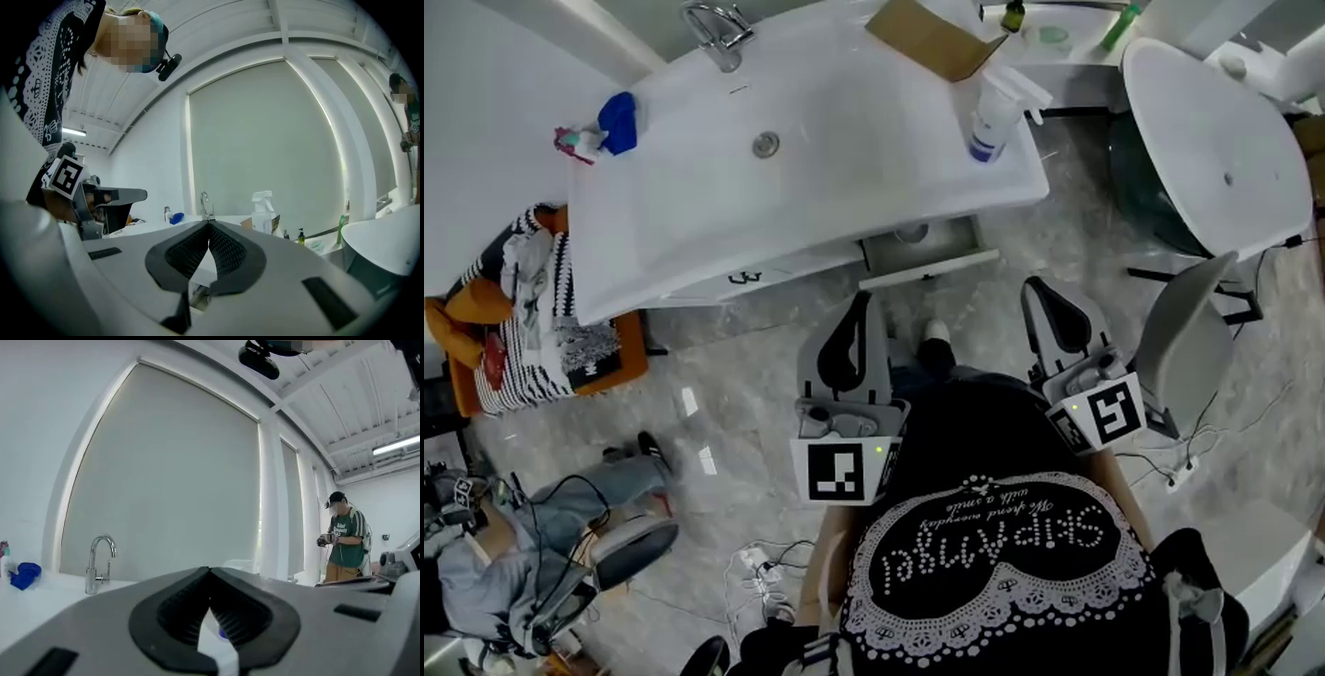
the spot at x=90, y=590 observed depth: 41.1 centimetres
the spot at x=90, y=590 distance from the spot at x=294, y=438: 276.0 centimetres
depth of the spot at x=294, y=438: 189.7 centimetres
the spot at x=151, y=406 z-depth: 88.6 centimetres
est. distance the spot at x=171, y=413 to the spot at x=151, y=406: 16.6 centimetres
